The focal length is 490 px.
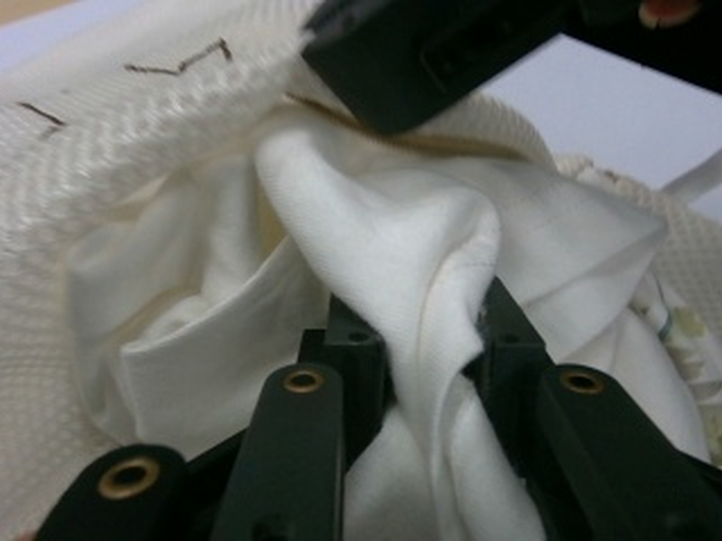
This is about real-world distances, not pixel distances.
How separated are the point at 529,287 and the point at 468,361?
4.3 cm

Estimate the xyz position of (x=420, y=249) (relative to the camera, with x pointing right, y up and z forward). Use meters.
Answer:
(0.010, 0.004, 0.085)

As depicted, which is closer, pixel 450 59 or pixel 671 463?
pixel 671 463

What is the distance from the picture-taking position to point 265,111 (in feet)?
0.295

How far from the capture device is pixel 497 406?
73 mm

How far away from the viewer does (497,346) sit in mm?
71

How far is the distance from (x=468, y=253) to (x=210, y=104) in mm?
53

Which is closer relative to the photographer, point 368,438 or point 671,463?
point 671,463

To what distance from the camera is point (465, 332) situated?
0.253ft

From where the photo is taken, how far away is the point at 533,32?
0.092 metres

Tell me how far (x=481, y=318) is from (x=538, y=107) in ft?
0.982

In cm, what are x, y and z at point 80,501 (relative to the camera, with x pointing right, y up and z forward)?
(-3.0, -2.4, 5.2)

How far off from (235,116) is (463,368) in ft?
0.194

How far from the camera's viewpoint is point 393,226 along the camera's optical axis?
0.086 m

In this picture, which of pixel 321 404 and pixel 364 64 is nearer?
pixel 321 404

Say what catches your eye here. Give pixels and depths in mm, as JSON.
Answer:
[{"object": "white cloth", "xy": [380, 226], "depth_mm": 86}]

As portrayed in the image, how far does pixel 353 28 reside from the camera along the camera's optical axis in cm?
9.1

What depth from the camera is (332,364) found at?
0.250 ft
